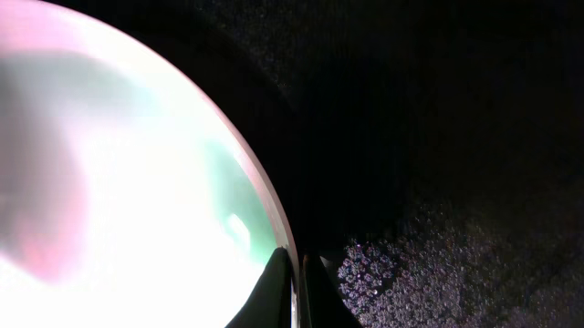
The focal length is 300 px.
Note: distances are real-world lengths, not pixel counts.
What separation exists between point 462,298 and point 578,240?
0.04 metres

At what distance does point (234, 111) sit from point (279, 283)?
0.187 feet

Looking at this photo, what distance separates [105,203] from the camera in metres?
0.11

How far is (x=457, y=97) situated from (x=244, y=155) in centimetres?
6.9

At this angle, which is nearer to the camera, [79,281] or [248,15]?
[248,15]

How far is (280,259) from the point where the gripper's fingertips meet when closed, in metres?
0.02

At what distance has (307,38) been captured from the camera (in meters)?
0.09

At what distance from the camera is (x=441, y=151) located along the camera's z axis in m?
0.09

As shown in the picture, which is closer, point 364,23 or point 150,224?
point 364,23

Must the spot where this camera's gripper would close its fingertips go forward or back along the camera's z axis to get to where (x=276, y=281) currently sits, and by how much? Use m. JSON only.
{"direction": "back", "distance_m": 0.025}

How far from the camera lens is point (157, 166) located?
0.11 m

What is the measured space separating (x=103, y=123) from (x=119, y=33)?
32 millimetres

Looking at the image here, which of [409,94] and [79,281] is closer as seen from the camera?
[409,94]

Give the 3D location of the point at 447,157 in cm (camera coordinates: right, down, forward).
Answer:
(5.0, -0.2, 9.3)

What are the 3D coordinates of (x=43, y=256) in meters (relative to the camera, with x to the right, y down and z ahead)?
(-0.102, 0.039, 0.122)

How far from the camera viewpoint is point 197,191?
106 mm

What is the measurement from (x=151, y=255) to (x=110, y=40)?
0.259 ft

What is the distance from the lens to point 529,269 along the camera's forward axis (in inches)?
3.77

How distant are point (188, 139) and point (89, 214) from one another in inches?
2.12

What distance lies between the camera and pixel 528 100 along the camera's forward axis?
0.283 feet

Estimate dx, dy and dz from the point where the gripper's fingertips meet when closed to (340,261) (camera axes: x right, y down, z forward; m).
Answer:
(0.018, 0.000, 0.010)

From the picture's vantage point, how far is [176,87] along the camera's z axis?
0.10m

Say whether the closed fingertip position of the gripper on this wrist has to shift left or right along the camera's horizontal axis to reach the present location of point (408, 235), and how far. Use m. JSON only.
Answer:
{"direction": "right", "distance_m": 0.040}

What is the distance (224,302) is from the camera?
114 millimetres

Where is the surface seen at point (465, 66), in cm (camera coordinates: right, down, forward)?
(5.2, -2.8, 8.7)
